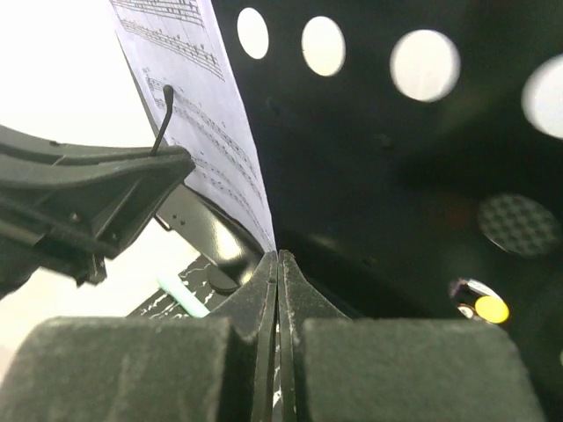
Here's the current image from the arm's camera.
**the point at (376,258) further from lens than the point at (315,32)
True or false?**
true

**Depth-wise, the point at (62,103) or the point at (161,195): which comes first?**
the point at (161,195)

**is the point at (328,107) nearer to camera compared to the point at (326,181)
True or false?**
true

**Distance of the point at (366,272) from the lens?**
18.7 centimeters

